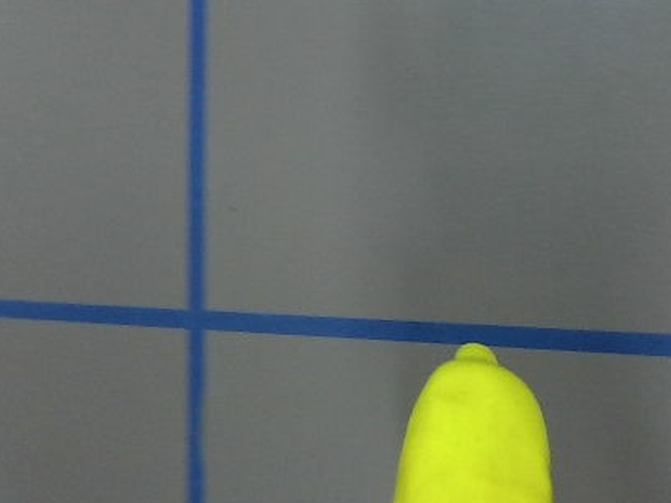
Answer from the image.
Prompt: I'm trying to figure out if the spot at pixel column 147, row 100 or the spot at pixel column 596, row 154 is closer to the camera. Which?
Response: The spot at pixel column 596, row 154.

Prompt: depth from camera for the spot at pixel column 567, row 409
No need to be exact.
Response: 347 mm.

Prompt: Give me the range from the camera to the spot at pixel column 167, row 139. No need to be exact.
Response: 413 mm.

